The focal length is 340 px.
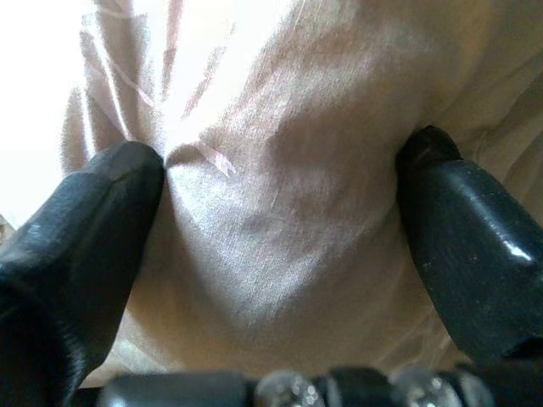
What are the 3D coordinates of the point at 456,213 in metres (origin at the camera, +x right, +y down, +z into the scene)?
(0.036, 0.002, 0.068)

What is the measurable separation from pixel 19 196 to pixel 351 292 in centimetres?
9.5

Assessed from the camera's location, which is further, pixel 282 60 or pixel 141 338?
pixel 141 338

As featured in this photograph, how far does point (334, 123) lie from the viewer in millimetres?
70

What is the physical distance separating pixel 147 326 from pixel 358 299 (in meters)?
0.055

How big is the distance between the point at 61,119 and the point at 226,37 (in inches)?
2.01

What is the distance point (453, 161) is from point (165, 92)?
0.068 metres

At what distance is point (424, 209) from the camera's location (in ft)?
0.250

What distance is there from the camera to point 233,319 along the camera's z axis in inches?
3.28

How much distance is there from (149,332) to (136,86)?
0.064 metres

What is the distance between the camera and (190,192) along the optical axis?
0.270 feet

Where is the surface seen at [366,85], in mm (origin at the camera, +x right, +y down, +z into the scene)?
(19, -23, 69)

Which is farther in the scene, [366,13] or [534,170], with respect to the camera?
[534,170]

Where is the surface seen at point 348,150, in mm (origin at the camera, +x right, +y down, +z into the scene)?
(16, -11, 74)

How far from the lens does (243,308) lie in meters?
0.081

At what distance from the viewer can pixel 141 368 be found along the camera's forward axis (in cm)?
9.4

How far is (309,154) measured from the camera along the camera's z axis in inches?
2.83

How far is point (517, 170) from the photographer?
0.326ft

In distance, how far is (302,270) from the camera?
3.08 inches
